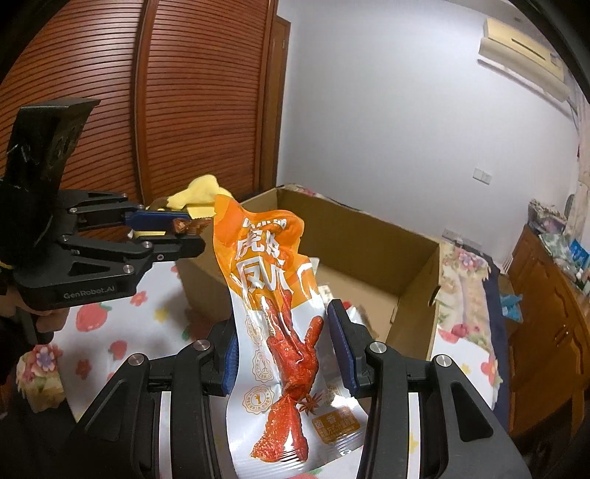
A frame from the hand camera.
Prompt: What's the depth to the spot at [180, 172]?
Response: About 0.882 m.

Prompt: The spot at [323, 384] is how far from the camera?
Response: 0.092 m or so.

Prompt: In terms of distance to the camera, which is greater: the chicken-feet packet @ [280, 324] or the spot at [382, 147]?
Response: Probably the spot at [382, 147].

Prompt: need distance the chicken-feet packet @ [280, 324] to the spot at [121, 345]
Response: Roughly 0.296 m in a straight line.

